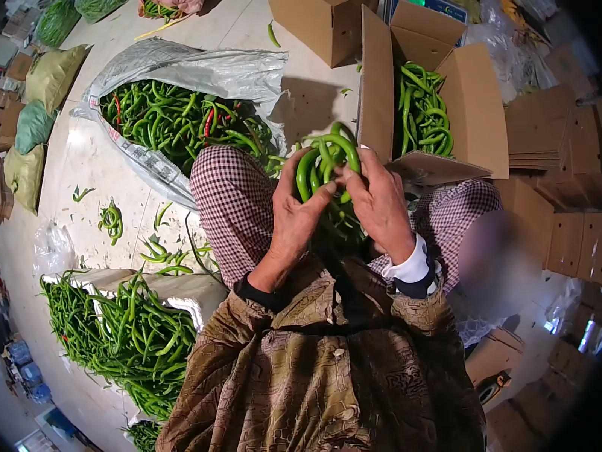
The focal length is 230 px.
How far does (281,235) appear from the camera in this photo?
0.302 metres

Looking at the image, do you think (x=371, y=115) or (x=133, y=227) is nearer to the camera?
(x=371, y=115)

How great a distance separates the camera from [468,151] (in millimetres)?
396

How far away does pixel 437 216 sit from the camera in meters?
0.373

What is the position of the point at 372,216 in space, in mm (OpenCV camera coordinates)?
(81, -10, 254)

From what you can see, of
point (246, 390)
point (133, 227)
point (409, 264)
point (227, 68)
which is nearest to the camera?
point (246, 390)

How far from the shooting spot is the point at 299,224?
11.48 inches

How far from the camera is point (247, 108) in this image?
0.659m

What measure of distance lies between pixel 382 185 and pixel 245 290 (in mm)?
228

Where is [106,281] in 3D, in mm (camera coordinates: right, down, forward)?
(-692, 218, 602)

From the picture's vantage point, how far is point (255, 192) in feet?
1.131

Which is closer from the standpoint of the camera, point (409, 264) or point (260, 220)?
point (409, 264)

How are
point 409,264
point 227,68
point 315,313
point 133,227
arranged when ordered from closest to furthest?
point 409,264 → point 315,313 → point 227,68 → point 133,227

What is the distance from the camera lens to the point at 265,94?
48.8cm

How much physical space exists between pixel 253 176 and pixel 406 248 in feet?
0.774

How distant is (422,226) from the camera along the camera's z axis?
406mm

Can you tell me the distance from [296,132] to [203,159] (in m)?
0.485

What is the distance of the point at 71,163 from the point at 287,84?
4.215 feet

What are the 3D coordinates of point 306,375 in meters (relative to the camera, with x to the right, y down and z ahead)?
(0.010, 0.169, 0.225)

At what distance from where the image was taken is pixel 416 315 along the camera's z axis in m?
0.286

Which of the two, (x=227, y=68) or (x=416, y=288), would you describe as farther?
(x=227, y=68)

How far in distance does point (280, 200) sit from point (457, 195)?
308mm

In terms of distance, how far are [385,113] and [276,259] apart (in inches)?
12.77
